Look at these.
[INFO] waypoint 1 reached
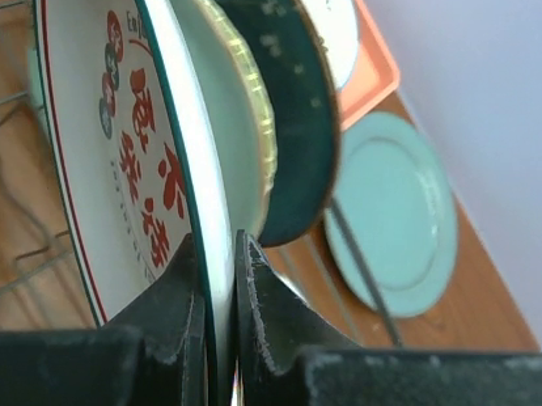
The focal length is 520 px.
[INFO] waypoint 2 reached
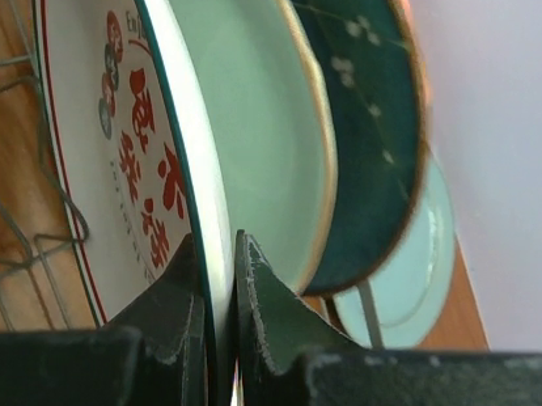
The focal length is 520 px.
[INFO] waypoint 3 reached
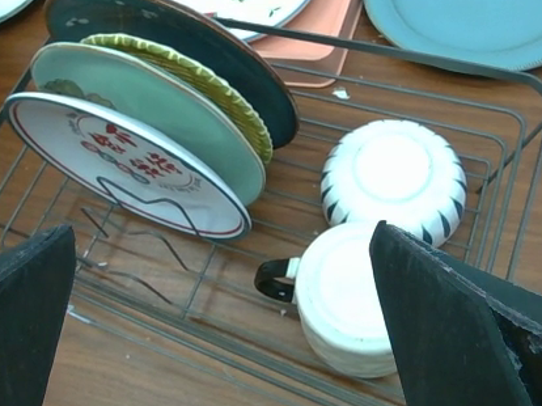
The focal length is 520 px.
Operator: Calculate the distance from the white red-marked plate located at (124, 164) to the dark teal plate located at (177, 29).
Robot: approx. 12.5 cm
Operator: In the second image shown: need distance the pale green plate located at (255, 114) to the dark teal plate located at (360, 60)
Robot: approx. 5.1 cm
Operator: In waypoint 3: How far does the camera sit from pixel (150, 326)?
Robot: approx. 43.5 cm
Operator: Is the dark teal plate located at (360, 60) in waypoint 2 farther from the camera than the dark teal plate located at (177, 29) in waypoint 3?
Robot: no
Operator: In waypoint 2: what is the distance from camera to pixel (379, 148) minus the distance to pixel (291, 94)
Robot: approx. 3.4 cm
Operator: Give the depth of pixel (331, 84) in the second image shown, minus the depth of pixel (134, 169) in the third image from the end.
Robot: 3.5 cm
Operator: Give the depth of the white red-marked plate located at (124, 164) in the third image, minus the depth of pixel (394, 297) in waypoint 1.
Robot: -14.1 cm
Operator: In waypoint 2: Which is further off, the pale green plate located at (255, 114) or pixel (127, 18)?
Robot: the pale green plate located at (255, 114)
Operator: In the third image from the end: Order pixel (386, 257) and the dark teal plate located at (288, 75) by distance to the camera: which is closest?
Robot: the dark teal plate located at (288, 75)
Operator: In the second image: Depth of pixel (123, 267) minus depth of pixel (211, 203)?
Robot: approx. 13.0 cm
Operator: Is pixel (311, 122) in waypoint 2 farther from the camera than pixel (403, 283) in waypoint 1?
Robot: no
